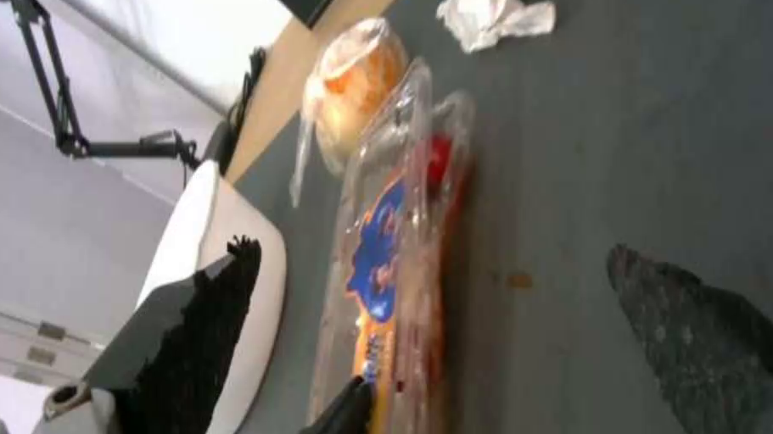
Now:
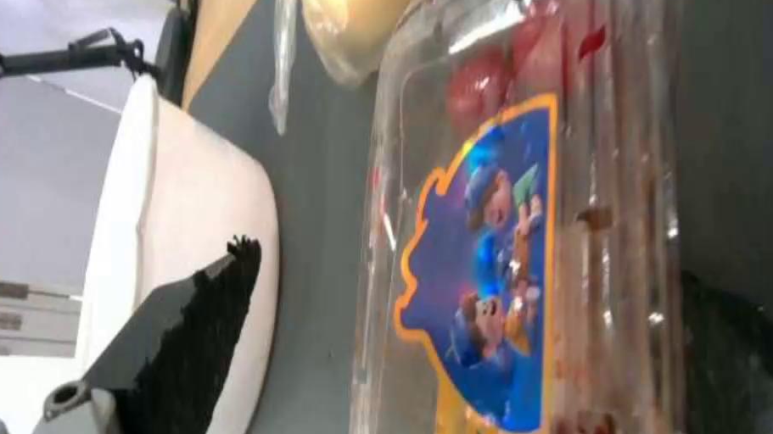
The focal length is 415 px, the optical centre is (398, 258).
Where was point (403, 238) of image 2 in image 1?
[351, 248]
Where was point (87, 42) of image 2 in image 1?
[155, 138]
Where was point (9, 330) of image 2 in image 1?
[44, 364]
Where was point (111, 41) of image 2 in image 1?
[172, 139]
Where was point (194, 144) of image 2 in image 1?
[237, 205]
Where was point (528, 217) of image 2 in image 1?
[398, 225]
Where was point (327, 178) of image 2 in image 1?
[321, 236]
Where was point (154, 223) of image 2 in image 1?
[208, 244]
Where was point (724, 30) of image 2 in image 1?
[502, 156]
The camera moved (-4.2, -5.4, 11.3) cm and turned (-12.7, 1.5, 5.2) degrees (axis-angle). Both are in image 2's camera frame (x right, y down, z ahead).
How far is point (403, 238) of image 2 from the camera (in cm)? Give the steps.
In image 1: (351, 248)
Lens distortion: small
Without the rotation = (351, 248) rotated by (12.7, -1.5, -5.2) degrees = (333, 159)
Parallax in y = 159 - 238 = -79 px
Pixels from centre = 159 - 258 = -99 px
Depth = (focal length * move down - pixels from centre * move ahead) / parallax = (415 * (-5.4) - (-99) * 11.3) / (-79) = (-2241 - (-1118.7)) / (-79) = -1122.3 / (-79) = 14.2 cm
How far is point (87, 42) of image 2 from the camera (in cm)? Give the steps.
In image 1: (155, 138)
Lens distortion: small, but non-square pixels can throw off triangulation
Depth by eye ~ 66.5 cm
